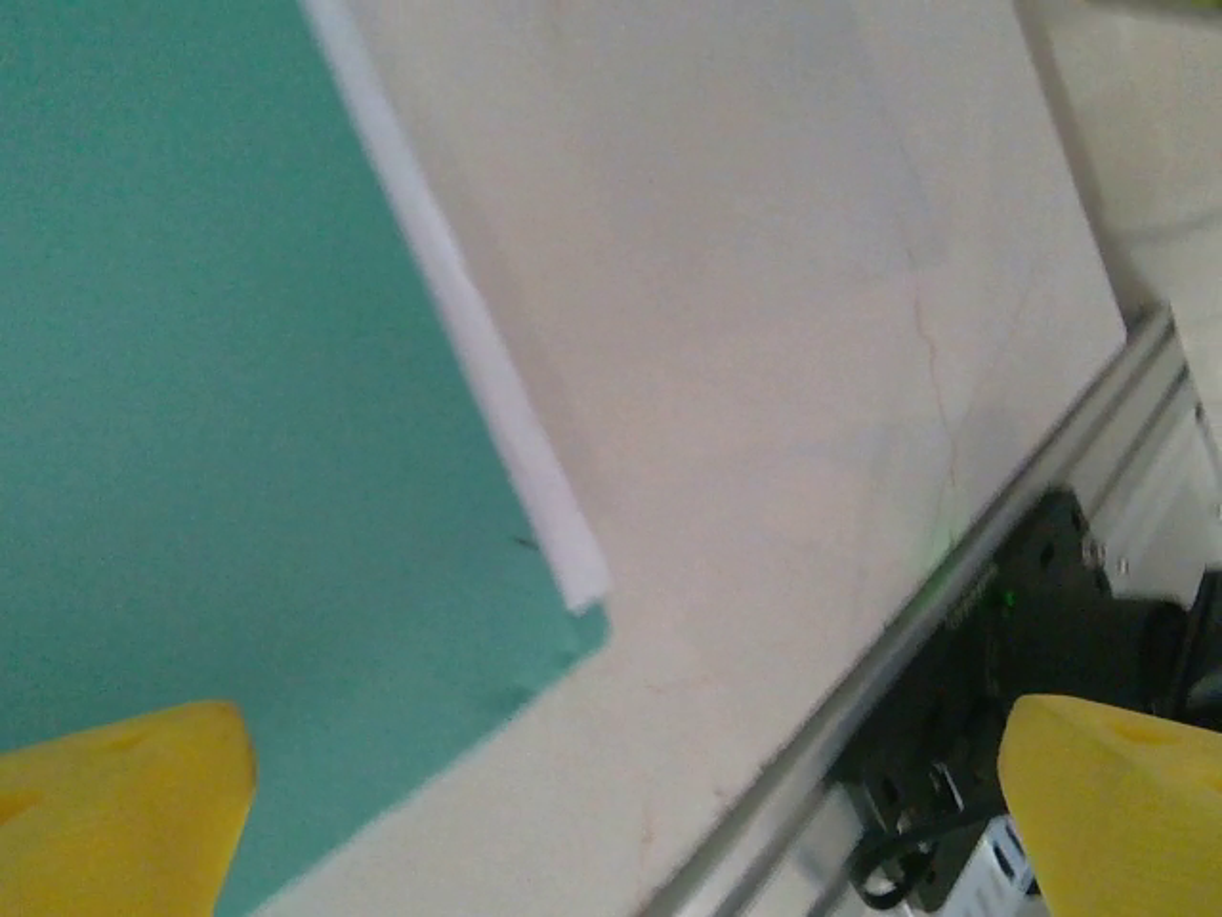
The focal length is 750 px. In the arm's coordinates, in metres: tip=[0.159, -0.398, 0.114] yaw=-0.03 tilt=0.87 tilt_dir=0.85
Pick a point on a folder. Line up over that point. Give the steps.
Folder: pixel (193, 383)
Spot straight below the gripper: (371, 676)
Gap right in the picture ≈ -0.041 m
Gap up in the picture ≈ 0.062 m
Picture right, in the arm's axes = (cos(yaw), sin(yaw)) = (cos(-0.03), sin(-0.03)) = (1.000, -0.030)
Picture up, in the arm's axes = (-sin(yaw), cos(yaw)) = (0.030, 1.000)
Move = gap right · picture right + gap up · picture up = -0.041 · (1.000, -0.030) + 0.062 · (0.030, 1.000) = (-0.039, 0.063) m
Goal = tip + move = (0.159, -0.398) + (-0.039, 0.063) = (0.120, -0.335) m
Distance to move = √((-0.039)² + 0.063²) = 0.074 m
Lined up before the move (within 0.02 m)? 0.074 ≥ 0.02, so no
